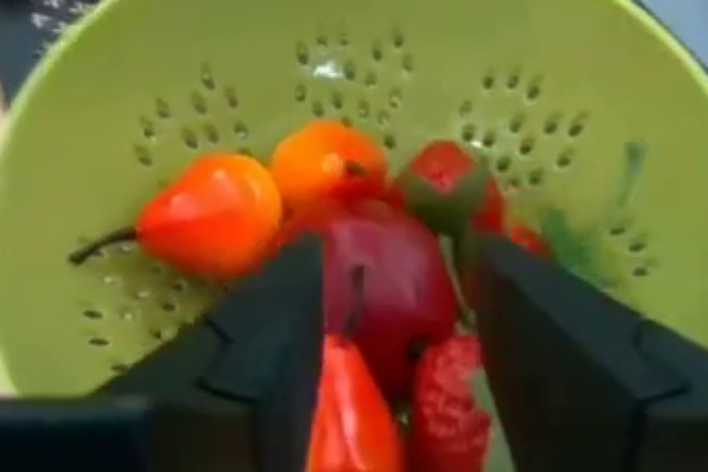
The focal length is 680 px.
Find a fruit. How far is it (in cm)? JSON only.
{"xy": [207, 224], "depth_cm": 16.0}
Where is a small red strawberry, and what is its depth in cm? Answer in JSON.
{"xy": [458, 454], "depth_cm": 11.9}
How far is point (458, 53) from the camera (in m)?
0.191
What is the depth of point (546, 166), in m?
0.180
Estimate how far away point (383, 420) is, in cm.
12.4
